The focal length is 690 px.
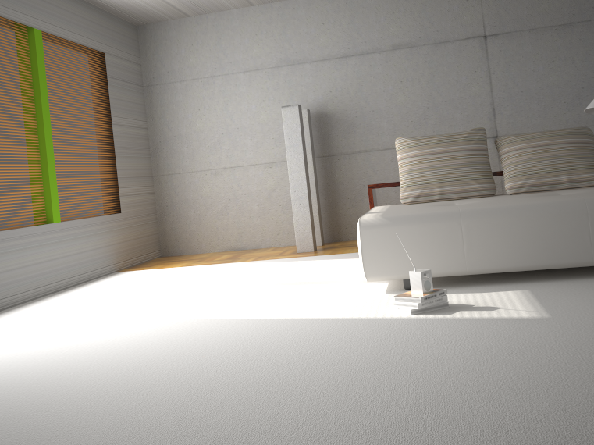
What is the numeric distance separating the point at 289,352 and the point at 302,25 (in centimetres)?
613

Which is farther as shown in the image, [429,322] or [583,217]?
[583,217]

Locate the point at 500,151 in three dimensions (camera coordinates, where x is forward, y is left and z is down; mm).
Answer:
(5996, -1750, -618)

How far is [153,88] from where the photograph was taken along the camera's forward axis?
9.10 m

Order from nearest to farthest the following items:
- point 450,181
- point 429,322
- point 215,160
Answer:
point 429,322, point 450,181, point 215,160

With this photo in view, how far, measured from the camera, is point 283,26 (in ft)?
28.6

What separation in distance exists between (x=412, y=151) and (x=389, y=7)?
3139 mm

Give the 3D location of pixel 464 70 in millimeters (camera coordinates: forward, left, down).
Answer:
(8350, -2032, -1841)

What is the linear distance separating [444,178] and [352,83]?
3122 mm

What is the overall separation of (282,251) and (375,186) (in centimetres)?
230

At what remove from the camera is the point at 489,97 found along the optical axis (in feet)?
27.3

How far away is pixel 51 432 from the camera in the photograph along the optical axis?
2553mm

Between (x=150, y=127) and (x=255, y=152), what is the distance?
151 centimetres

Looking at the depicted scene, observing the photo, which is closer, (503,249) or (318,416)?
(318,416)

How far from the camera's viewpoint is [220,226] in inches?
357

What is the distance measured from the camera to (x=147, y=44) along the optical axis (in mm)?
9070

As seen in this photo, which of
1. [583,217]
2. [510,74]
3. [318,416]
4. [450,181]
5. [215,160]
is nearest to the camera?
[318,416]

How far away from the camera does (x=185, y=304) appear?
5.16m

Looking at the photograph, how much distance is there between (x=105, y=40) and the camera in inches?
319

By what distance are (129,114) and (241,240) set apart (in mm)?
2179

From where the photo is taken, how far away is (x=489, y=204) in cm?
475

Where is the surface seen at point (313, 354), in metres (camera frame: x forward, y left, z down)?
(3.31, -0.08, 0.62)

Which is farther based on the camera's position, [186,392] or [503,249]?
[503,249]
